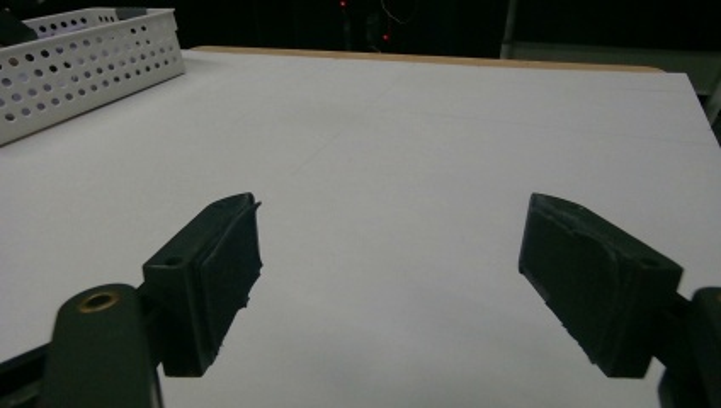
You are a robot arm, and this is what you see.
Input: Range to point (556, 325)? [centimetres] No need to be exact. Don't use digits.
Output: Nineteen centimetres
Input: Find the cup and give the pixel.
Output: Not visible
Input: Where in the image can you see the basket?
Output: (87, 70)
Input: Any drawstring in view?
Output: No
Input: Which one is farther, camera-wise: point (296, 284) or point (109, 70)?
Output: Point (109, 70)
